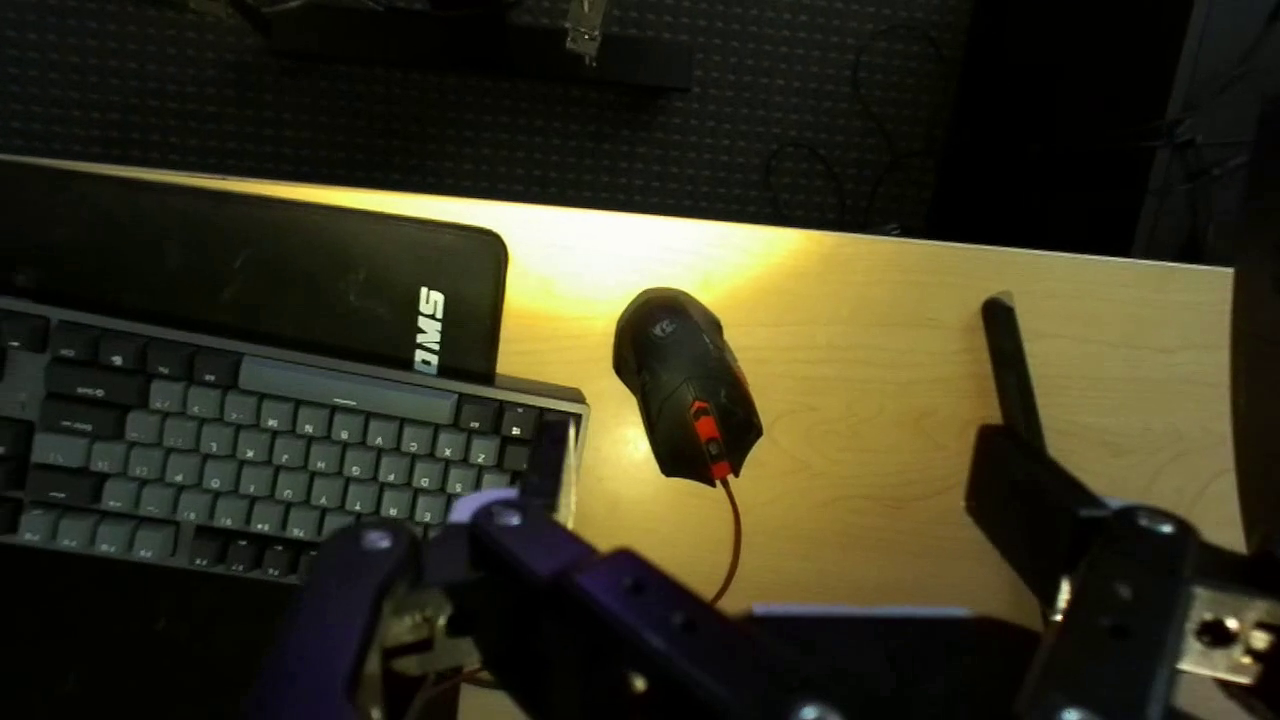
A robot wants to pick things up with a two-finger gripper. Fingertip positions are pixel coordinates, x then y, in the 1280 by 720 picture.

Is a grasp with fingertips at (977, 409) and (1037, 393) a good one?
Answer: Yes

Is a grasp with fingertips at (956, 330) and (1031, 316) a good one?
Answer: Yes

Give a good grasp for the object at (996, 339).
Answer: [[985, 291], [1021, 420]]

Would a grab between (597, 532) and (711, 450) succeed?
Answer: No

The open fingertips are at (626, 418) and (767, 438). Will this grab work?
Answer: Yes

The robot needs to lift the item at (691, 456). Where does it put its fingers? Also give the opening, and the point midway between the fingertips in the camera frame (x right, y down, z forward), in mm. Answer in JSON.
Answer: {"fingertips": [[622, 416], [751, 364]], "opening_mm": 84, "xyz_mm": [29, 16, 442]}

